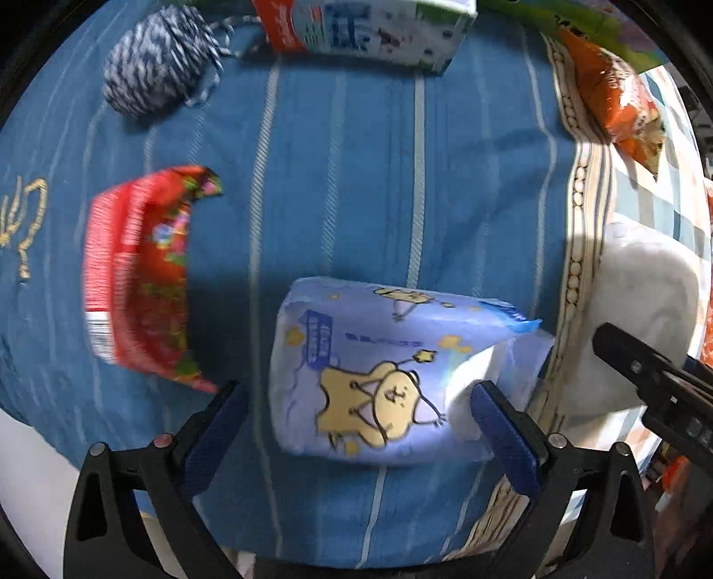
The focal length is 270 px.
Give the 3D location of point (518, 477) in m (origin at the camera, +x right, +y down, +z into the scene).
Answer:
(0.051, 0.055, 0.062)

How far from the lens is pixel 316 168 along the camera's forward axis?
9.5cm

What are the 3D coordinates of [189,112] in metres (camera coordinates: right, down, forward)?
(-0.076, -0.086, 0.084)

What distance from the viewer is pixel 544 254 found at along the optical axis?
104mm

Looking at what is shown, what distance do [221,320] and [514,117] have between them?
6.46 inches

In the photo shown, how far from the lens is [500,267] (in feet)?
0.347

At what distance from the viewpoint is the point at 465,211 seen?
0.331 feet

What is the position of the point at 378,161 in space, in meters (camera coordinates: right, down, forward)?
(0.008, -0.054, 0.096)

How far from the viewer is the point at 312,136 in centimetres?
9.2

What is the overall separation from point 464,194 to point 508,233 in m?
0.026

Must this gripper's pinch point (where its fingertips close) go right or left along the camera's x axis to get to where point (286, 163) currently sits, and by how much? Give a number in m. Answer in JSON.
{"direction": "left", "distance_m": 0.027}

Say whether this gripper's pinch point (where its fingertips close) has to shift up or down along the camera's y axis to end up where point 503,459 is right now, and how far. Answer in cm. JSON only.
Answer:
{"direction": "down", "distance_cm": 2.0}

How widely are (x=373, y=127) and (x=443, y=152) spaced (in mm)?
30

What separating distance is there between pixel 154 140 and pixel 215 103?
3.4 centimetres

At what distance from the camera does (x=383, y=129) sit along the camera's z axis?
0.093m

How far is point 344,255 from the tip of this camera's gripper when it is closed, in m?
0.060

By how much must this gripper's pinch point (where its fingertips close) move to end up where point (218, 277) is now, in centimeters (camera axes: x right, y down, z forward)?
(-5.7, -4.5, -2.9)

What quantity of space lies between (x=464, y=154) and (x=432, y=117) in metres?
0.021

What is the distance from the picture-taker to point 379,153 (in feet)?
0.312

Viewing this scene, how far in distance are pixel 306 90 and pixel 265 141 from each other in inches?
1.15

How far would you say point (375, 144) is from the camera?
94 mm

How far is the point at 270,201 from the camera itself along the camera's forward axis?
97 millimetres
